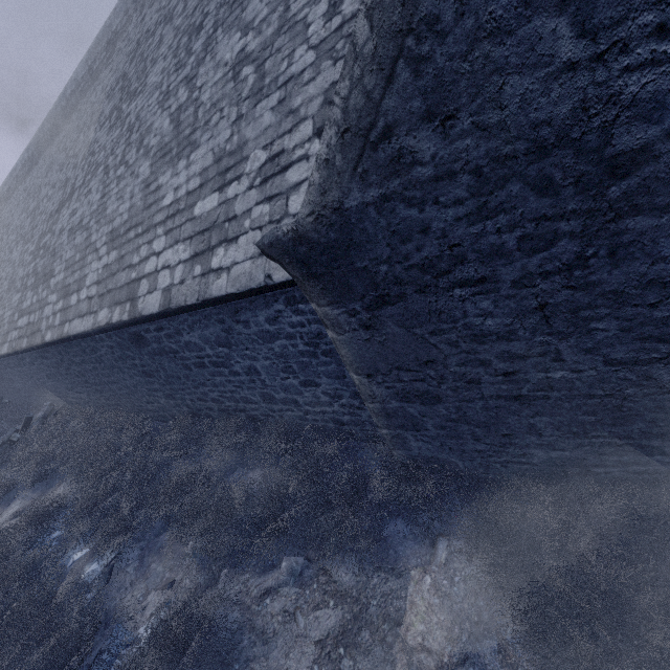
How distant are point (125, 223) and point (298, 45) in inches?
167

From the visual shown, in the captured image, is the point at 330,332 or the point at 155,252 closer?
the point at 330,332

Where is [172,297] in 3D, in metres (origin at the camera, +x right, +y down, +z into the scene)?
(-2.20, -0.50, 4.52)

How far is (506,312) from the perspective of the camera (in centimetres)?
236

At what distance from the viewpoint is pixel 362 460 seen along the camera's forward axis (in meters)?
4.63

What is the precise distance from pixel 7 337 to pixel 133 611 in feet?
33.2

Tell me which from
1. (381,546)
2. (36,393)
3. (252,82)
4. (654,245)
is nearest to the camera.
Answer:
(654,245)

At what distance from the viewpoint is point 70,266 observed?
7555mm

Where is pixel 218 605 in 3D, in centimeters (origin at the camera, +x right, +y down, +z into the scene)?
(-130, 301, 372)

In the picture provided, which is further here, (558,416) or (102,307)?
(102,307)

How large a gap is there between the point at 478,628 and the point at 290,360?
3202mm

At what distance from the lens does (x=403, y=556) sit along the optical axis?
342 centimetres

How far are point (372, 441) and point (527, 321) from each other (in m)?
3.05

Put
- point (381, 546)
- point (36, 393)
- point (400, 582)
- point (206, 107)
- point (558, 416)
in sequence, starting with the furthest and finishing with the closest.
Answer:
point (36, 393)
point (206, 107)
point (381, 546)
point (400, 582)
point (558, 416)

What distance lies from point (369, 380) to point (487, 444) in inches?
51.1

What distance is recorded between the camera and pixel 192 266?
4375mm

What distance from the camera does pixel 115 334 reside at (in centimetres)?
632

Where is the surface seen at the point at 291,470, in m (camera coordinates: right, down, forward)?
(-0.60, 1.87, 4.63)

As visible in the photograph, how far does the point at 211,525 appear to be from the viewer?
4.45 m

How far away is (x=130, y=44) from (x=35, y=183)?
8362 millimetres

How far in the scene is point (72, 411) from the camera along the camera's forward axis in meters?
11.0

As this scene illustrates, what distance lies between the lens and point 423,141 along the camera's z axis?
6.27 ft

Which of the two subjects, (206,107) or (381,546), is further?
(206,107)
